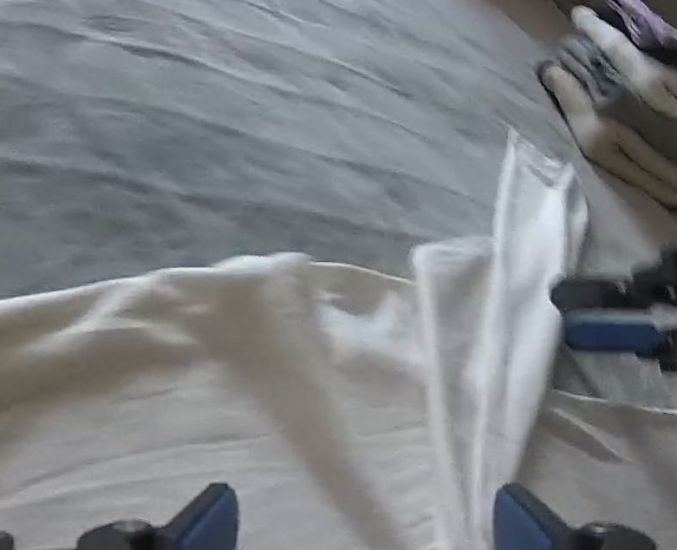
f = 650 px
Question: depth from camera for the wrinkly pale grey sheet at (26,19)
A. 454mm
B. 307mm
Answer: B

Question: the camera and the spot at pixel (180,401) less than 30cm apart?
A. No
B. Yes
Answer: B

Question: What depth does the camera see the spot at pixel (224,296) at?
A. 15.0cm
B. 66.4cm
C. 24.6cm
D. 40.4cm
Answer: C

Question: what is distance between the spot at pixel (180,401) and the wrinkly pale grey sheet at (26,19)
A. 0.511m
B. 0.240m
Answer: B

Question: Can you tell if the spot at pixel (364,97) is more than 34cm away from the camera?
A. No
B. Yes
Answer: B

